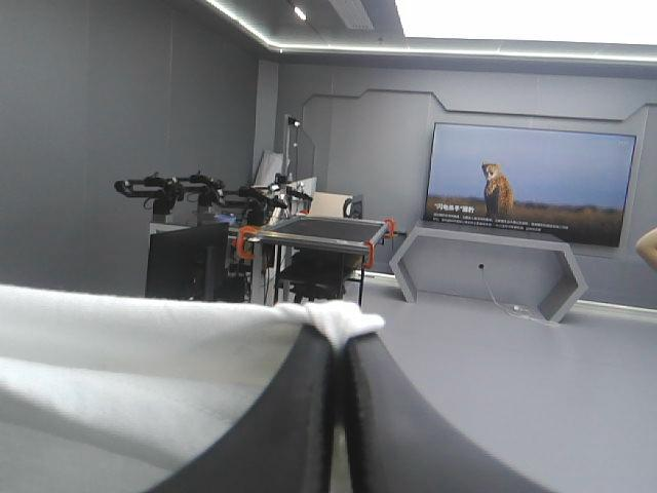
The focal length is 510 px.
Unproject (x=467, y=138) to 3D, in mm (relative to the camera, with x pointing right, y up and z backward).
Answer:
(972, 587, -3529)

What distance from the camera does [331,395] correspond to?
103 millimetres

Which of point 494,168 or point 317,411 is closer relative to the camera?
point 317,411

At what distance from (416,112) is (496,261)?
118.3cm

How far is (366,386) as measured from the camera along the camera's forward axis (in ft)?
0.287

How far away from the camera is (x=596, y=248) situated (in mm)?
3402

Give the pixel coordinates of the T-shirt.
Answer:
(124,359)

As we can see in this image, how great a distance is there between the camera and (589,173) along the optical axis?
11.048 feet

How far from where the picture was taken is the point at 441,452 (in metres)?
0.068

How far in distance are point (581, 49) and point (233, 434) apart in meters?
3.781

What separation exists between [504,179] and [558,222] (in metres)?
0.461

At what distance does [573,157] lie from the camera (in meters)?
3.378

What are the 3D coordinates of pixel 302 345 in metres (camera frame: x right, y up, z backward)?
(-0.005, -0.025, -0.103)

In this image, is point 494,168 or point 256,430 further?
point 494,168

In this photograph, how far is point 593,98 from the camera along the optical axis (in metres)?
3.325

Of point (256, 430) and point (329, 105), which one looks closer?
point (256, 430)

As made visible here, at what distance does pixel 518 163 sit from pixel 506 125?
272 mm

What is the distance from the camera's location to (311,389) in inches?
3.42
